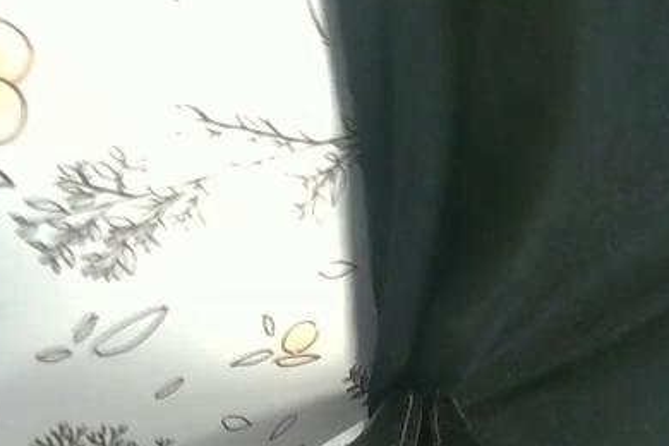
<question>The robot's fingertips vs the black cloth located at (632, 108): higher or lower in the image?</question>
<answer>lower</answer>
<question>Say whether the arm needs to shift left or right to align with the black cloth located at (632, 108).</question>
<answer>right</answer>
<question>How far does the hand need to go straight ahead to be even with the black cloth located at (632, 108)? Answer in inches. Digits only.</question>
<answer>1.7</answer>
